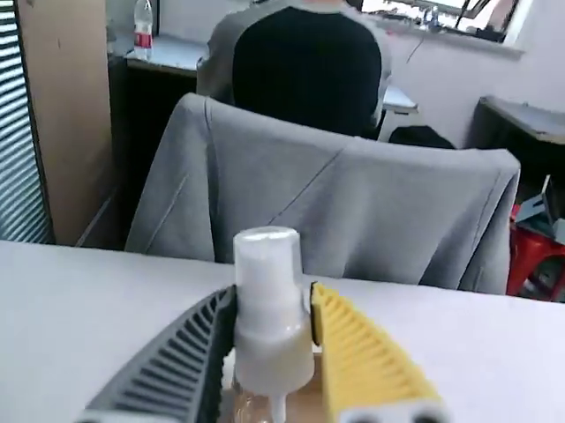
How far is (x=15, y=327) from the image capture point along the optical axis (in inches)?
15.74

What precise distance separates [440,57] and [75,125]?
2.004 metres

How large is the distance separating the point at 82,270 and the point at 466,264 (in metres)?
0.508

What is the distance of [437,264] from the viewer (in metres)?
0.575

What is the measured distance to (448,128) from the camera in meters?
2.443

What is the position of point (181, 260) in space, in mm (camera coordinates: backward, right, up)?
(-523, -134, -62)

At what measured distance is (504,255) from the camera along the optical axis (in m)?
0.563

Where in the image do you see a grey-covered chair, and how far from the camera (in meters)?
(353,212), 0.517 meters

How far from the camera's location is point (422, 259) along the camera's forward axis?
1.828ft

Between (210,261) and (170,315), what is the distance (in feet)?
0.396

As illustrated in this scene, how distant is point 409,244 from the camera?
0.547 m

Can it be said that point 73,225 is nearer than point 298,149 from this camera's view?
No

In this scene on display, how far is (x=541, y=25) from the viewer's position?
2.180m

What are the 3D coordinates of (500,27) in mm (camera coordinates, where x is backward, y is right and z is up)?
(-2181, 1182, 1016)

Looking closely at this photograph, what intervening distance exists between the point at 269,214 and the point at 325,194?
0.078 metres

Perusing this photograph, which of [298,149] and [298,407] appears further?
[298,149]

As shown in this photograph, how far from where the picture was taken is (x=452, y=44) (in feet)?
7.301
